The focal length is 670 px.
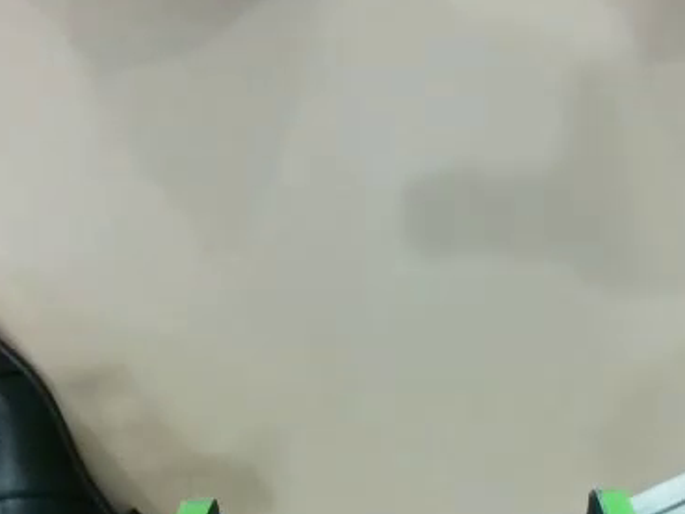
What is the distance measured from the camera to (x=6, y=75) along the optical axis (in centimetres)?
33.8

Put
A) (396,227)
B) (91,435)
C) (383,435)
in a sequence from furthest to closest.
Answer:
(91,435) > (383,435) > (396,227)

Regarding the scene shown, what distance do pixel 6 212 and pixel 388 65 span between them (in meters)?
0.236

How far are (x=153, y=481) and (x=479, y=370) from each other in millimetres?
218

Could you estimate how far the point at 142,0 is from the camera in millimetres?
308

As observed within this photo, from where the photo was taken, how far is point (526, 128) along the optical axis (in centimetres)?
28.1

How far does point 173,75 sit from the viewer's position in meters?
0.315

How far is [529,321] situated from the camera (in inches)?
12.02

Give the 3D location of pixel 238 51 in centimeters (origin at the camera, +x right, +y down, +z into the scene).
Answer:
(-4.9, -9.6, 30.3)

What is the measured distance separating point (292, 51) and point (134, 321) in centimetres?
17.0

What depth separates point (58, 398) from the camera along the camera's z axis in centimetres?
39.4

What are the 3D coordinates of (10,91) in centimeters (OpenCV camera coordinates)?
(-18.7, -9.5, 34.1)

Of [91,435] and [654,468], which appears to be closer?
[654,468]

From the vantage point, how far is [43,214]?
1.172 ft

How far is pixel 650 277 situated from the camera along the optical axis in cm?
28.5

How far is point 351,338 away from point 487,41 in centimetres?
15.5

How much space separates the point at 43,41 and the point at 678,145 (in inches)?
12.53

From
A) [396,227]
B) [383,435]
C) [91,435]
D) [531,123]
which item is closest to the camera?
[531,123]

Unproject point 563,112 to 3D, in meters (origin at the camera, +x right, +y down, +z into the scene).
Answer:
(0.094, -0.064, 0.275)

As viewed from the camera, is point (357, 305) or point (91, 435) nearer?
point (357, 305)

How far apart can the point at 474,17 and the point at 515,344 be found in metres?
0.151

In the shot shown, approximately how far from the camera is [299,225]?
1.051 ft
